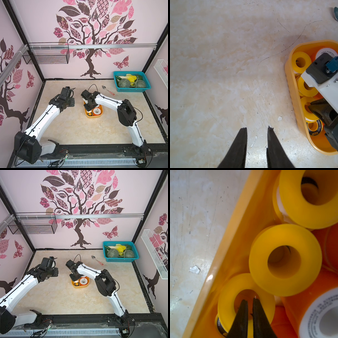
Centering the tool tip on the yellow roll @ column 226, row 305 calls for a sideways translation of 1 in left.
